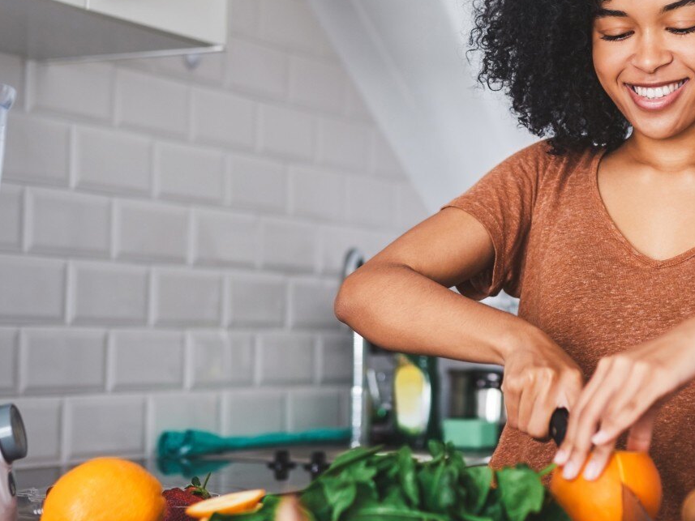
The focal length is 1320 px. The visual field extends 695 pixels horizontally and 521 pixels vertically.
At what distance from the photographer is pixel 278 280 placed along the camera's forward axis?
264 centimetres

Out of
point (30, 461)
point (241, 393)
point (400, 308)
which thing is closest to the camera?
point (400, 308)

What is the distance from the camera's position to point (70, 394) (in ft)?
7.17

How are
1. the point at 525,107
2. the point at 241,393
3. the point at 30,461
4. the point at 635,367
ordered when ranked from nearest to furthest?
1. the point at 635,367
2. the point at 525,107
3. the point at 30,461
4. the point at 241,393

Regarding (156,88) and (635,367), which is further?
(156,88)

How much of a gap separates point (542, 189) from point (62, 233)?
92 cm

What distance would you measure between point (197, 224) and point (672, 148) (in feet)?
3.67

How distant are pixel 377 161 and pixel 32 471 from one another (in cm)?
117

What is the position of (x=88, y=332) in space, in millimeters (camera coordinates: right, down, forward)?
(-428, 120, 2225)

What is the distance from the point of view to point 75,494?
1.06 metres

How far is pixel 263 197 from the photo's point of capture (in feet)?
8.48

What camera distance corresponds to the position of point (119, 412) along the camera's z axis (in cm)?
228

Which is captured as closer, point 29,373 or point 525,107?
point 525,107

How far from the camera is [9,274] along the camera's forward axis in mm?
2075

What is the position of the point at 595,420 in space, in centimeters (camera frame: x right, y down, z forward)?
(19, 12, 100)

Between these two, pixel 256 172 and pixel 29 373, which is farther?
pixel 256 172

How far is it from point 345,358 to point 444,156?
1.68 ft

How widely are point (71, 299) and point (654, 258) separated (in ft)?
3.53

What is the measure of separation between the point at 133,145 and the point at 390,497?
1.49 meters

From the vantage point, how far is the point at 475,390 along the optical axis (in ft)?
8.80

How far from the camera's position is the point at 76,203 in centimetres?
220

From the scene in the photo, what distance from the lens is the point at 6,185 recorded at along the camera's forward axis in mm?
2064

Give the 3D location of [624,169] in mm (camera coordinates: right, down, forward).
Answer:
(333, -109, 1560)
